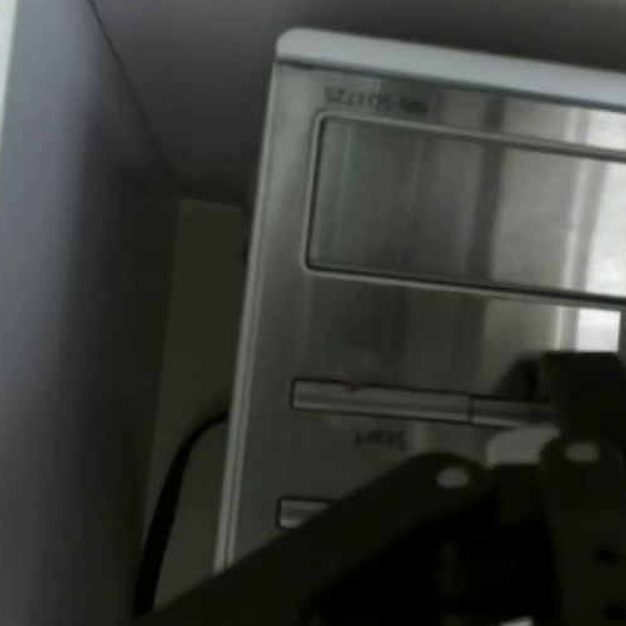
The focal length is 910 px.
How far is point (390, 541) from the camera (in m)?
0.105
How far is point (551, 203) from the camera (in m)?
0.173
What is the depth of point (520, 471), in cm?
13.2
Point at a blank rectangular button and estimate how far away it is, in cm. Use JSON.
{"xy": [315, 396], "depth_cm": 16.4}
